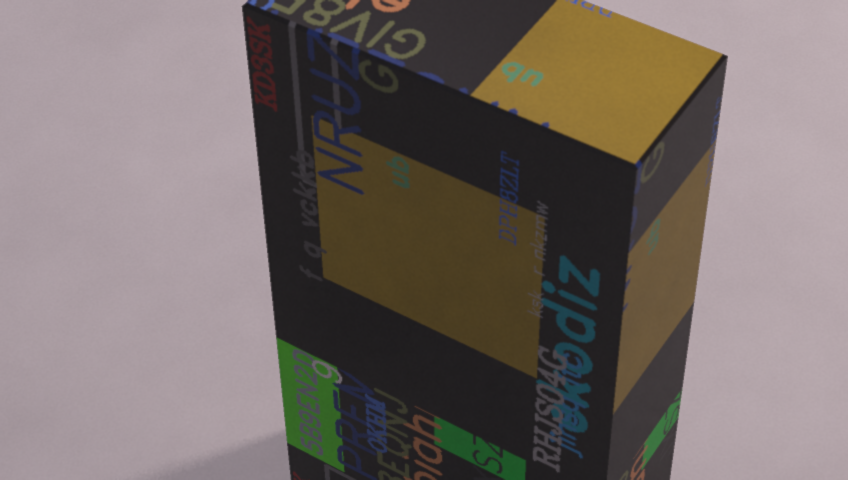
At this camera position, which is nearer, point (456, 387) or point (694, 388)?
point (456, 387)

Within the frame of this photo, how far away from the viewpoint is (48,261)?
57.0 centimetres

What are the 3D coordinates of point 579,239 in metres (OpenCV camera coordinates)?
(0.031, 0.000, 0.376)

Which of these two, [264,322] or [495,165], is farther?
[264,322]

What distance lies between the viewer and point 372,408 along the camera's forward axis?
0.459m

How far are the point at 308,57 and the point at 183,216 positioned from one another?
20.4cm

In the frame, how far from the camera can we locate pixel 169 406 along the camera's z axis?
532mm

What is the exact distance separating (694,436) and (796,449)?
2.8cm

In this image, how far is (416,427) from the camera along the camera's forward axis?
45.4 cm

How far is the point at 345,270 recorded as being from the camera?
0.428 m

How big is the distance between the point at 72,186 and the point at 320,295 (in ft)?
0.577

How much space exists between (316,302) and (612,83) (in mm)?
106

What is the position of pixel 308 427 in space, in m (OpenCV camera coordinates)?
(-0.029, 0.047, 0.482)

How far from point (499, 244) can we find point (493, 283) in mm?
13

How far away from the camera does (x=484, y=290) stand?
1.326 ft

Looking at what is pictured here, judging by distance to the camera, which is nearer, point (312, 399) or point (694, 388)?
point (312, 399)

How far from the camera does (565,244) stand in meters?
0.379

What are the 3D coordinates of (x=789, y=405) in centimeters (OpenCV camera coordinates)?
(10.1, 4.6, 52.9)

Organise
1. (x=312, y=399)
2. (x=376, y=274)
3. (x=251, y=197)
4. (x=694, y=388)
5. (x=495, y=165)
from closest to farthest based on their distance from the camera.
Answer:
(x=495, y=165) → (x=376, y=274) → (x=312, y=399) → (x=694, y=388) → (x=251, y=197)

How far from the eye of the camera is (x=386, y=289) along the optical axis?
424 mm

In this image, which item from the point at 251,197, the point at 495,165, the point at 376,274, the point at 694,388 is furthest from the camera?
the point at 251,197

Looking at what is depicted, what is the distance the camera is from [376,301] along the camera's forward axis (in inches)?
16.90

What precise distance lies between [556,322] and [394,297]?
44 millimetres
